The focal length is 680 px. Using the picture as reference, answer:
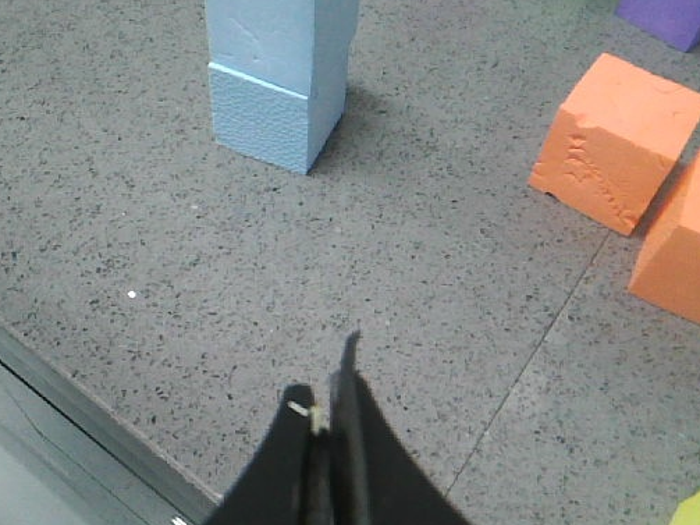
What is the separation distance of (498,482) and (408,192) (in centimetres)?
16.7

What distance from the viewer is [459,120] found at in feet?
1.43

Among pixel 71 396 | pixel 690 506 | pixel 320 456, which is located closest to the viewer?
pixel 320 456

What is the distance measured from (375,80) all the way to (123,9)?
7.32 inches

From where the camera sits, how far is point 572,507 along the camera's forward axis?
30.2 cm

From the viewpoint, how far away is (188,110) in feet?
1.38

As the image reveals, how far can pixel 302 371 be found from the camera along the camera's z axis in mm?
327

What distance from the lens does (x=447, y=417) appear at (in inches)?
12.62

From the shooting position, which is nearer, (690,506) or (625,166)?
(690,506)

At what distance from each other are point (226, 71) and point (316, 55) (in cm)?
5.5

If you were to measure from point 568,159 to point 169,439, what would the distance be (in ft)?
0.82

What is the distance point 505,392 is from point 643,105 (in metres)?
0.17

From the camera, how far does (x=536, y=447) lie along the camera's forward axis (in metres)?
0.32

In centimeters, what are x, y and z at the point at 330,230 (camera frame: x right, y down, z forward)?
(-1.1, -1.8, 37.7)

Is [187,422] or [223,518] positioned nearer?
[223,518]

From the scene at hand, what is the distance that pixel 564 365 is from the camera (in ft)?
1.12

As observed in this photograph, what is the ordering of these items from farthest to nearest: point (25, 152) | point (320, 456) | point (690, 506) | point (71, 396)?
1. point (25, 152)
2. point (71, 396)
3. point (690, 506)
4. point (320, 456)

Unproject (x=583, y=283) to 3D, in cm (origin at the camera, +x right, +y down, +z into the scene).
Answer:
(12.3, 1.1, 37.1)

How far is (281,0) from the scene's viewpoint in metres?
0.31

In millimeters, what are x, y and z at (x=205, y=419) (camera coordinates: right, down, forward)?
(-65, 71, 308)

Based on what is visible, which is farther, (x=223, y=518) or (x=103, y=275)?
(x=103, y=275)

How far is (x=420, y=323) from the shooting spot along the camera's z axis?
34.8cm

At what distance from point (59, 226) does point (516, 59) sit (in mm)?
317
